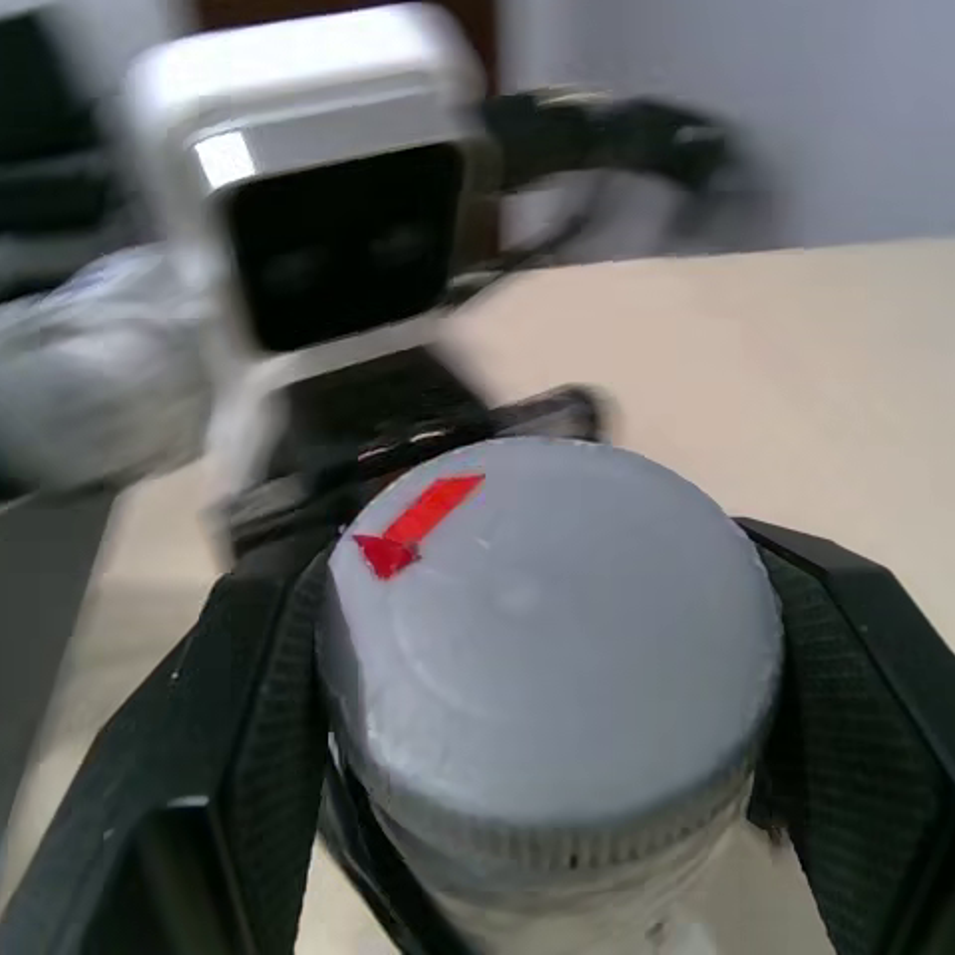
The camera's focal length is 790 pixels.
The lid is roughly 4.3 centimetres across.
